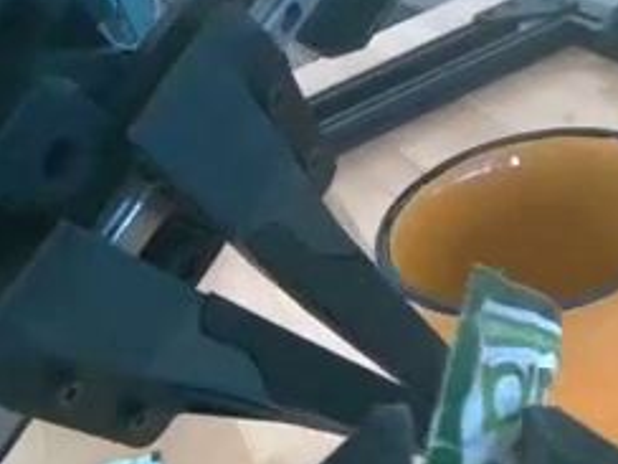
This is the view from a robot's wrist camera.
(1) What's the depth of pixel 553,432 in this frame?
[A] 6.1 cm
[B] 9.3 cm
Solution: [B] 9.3 cm
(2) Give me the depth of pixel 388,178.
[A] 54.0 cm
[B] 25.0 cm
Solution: [A] 54.0 cm
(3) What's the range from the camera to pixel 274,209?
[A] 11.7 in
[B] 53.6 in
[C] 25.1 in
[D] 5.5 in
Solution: [D] 5.5 in
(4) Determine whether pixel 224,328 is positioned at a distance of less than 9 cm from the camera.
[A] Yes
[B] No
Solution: [B] No
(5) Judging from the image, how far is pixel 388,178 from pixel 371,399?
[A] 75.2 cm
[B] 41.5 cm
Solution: [B] 41.5 cm
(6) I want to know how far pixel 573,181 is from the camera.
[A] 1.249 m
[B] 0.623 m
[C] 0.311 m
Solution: [C] 0.311 m
